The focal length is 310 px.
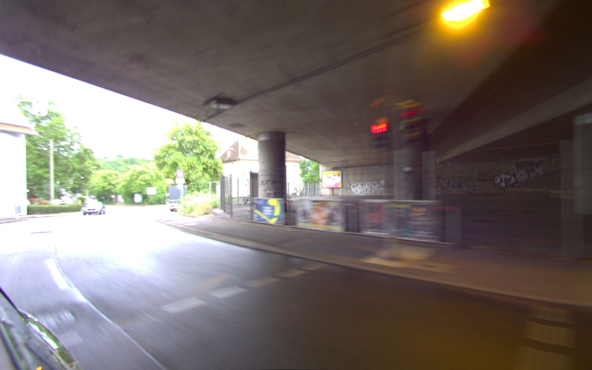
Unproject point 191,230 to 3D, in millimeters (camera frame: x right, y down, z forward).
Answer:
(-3807, 1724, 11740)

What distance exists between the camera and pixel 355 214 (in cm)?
841

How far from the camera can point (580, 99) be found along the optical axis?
12.1 meters

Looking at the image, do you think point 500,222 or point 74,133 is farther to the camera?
point 74,133

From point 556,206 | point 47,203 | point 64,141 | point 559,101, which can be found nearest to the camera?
point 559,101

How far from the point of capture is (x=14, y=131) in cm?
3127

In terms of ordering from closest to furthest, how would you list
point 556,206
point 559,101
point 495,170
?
point 559,101
point 556,206
point 495,170

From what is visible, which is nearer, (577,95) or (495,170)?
(577,95)

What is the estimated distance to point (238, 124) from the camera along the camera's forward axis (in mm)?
14164

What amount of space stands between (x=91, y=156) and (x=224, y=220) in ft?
151

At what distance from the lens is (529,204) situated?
67.8ft

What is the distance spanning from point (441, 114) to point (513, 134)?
27.2ft

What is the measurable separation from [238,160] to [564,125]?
4374cm

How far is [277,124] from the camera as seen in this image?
47.9ft

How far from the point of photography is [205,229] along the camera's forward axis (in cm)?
1192

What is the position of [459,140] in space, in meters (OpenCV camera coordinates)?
(14.90, -3.79, 27.33)

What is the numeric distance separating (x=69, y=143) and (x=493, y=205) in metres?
54.1

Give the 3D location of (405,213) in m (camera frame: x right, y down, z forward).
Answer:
(2.74, 0.68, 7.37)

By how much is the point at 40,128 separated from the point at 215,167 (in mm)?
25899

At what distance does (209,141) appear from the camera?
155 feet

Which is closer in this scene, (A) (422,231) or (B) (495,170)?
(A) (422,231)

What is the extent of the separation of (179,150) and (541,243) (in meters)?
47.2

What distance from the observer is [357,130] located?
55.1ft
